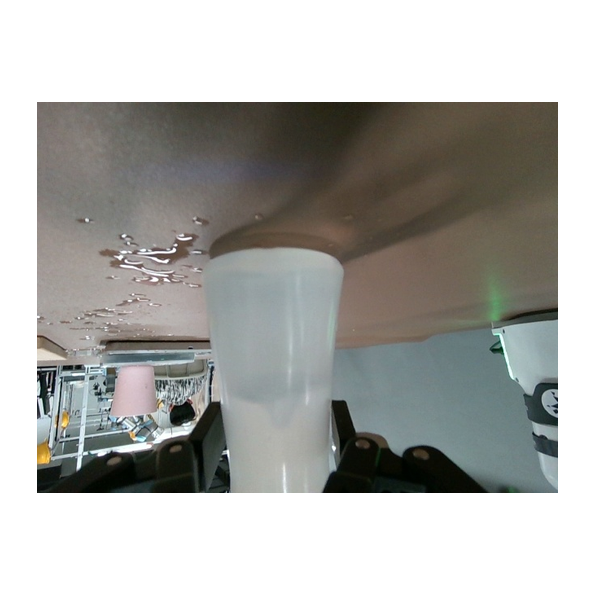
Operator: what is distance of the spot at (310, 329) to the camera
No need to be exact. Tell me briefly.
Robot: Maybe 0.13 m.
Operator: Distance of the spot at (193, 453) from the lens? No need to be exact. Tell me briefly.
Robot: 0.11 m.
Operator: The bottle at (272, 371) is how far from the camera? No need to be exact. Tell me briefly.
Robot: The camera is 0.13 m from the bottle at (272, 371).
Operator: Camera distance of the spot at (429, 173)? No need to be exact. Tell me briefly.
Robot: The camera is 0.09 m from the spot at (429, 173).
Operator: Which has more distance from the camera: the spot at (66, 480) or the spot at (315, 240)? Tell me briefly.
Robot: Looks like the spot at (315, 240).
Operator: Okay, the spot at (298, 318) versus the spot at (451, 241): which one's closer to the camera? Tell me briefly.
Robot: The spot at (298, 318), it seems.
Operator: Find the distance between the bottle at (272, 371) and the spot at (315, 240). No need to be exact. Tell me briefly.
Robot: Close to 0.06 m.
